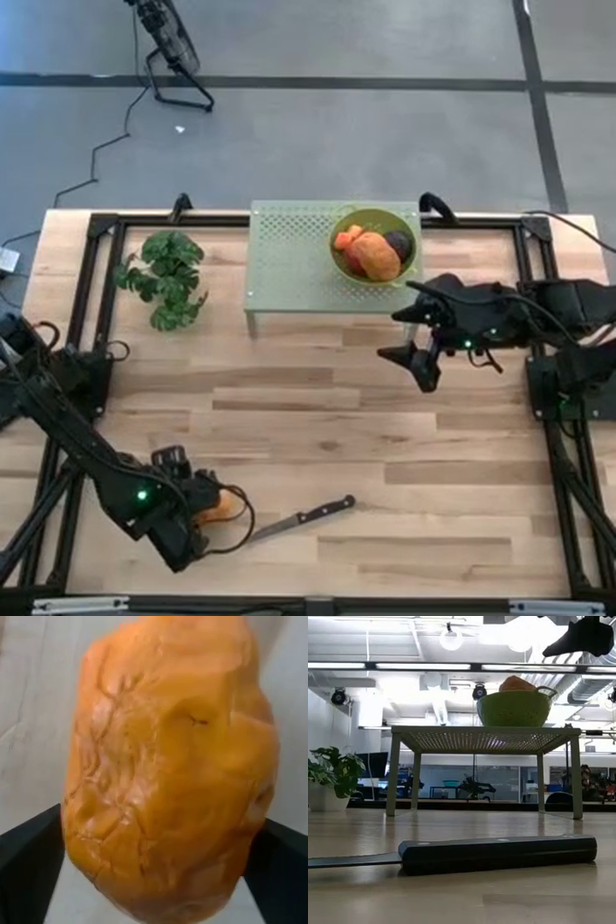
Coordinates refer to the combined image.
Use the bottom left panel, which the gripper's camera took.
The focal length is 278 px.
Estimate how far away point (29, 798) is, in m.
0.119
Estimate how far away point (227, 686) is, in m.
0.062
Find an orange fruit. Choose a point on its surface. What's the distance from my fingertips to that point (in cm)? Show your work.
Where the fingertips would meet: at (147, 821), depth ≈ 11.0 cm
Orange fruit: at (170, 770), depth ≈ 6.2 cm
Forward = object depth - fingertip depth = 6.2 - 11.0 = -4.8 cm
Right of the fingertips ≈ 0.0 cm
Down from the fingertips ≈ -1.9 cm
Straight-line distance = sqrt(forward^2 + right^2 + down^2) = sqrt((-4.8)^2 + 0.0^2 + (-1.9)^2) = 5.2 cm
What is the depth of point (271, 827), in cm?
8.3
